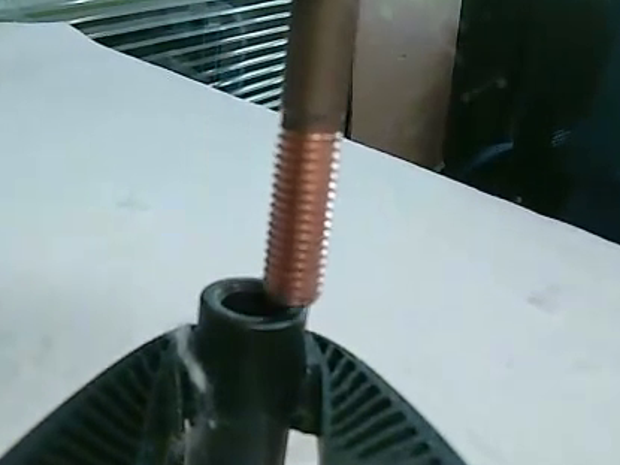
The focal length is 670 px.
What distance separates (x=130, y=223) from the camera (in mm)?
395

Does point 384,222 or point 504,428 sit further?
point 384,222

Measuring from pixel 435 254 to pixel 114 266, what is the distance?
0.190 m

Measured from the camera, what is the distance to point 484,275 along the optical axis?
0.402 m

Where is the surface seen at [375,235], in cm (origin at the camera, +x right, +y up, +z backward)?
(4.1, -0.2, -42.4)

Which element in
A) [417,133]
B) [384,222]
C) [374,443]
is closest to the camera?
[374,443]

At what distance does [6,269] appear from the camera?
0.341 metres

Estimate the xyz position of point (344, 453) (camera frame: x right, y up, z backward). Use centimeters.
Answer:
(0.5, -3.1, -9.6)

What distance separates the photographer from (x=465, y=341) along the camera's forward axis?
347 mm

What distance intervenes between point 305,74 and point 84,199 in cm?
34.6

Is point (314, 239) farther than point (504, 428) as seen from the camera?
No

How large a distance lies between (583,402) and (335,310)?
0.405 feet

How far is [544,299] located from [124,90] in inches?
14.96

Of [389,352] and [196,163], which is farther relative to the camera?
[196,163]

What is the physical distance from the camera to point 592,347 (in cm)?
35.9

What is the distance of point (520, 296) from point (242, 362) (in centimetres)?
30.7

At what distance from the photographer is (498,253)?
1.401ft

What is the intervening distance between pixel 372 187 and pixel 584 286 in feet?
0.492

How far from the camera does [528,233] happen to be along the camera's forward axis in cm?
45.4

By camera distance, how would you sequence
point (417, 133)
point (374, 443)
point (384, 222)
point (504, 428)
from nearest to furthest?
point (374, 443) → point (504, 428) → point (384, 222) → point (417, 133)

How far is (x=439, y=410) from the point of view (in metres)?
0.302

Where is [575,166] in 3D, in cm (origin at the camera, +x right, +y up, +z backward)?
(20.0, 5.0, -52.6)

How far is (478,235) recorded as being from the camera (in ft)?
1.451
